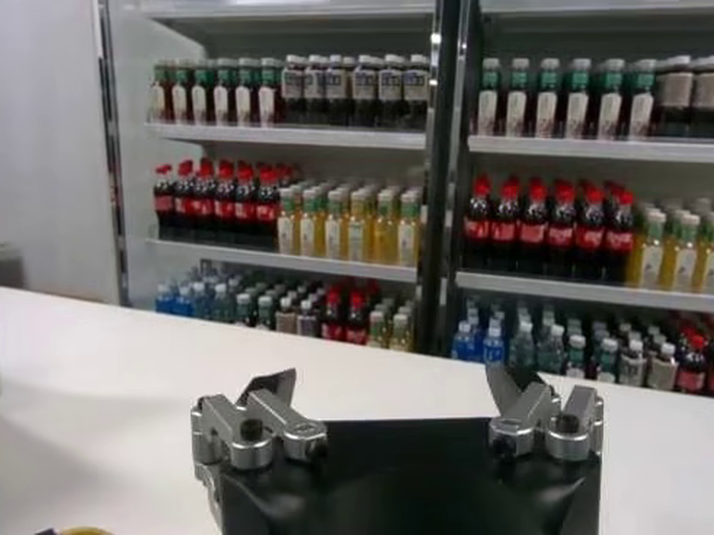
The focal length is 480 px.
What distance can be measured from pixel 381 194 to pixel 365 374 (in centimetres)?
85.7

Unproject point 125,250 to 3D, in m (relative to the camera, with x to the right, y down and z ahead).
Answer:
(-0.725, -0.052, 1.552)

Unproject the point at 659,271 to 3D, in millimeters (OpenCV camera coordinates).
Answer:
(753, 9, 1156)

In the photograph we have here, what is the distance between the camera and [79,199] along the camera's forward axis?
2385mm

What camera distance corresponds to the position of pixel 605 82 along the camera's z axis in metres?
1.148

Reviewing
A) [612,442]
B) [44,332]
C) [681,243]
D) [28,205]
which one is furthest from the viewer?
[28,205]

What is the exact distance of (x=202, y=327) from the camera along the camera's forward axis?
2.231ft

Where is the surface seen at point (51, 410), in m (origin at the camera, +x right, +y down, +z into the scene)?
(-0.295, 0.139, 0.478)

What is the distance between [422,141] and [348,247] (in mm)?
359

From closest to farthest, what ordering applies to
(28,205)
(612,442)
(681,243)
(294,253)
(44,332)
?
(612,442) < (44,332) < (681,243) < (294,253) < (28,205)

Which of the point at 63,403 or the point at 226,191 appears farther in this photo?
the point at 226,191

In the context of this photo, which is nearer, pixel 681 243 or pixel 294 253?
pixel 681 243

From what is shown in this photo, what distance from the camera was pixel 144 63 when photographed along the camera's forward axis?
1706mm

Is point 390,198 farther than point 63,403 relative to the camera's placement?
Yes

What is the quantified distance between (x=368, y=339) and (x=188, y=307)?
1.965ft

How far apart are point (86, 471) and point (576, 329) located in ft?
3.987

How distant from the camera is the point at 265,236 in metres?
1.482

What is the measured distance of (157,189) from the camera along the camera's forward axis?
1539 mm

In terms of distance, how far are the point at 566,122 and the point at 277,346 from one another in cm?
96.9

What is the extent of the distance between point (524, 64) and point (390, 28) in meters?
0.431

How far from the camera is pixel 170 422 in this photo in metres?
0.462

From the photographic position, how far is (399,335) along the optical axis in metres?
1.381

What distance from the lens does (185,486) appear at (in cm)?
37.9
